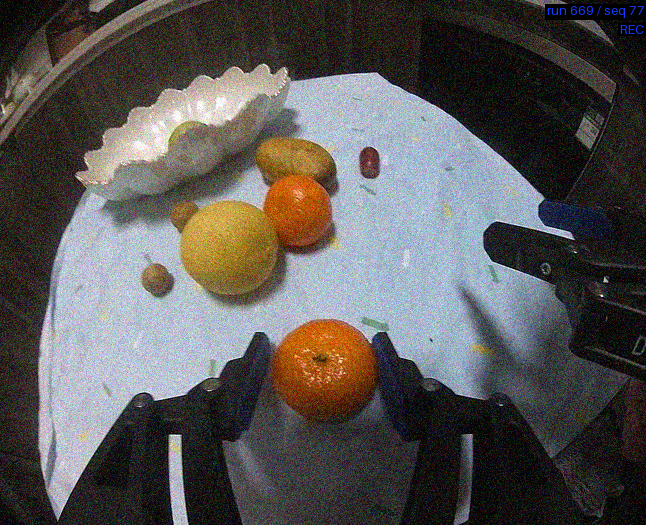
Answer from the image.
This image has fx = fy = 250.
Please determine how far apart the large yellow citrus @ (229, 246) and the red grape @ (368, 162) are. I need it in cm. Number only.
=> 14.1
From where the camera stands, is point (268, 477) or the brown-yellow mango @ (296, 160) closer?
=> point (268, 477)
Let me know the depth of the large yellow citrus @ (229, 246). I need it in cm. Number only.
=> 11.3
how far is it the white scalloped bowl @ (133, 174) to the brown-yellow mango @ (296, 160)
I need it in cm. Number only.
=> 13.4
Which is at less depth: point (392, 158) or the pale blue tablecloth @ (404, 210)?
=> pale blue tablecloth @ (404, 210)
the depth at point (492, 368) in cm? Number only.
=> 11.0
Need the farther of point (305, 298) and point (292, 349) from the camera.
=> point (305, 298)
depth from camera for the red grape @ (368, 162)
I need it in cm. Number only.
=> 19.1
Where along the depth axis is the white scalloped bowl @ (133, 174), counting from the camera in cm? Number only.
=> 14.5
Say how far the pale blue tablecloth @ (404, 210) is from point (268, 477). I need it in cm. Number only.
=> 19.3
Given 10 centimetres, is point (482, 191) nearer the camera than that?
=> Nope
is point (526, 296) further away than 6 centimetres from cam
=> Yep
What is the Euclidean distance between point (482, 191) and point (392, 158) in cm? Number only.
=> 9.0
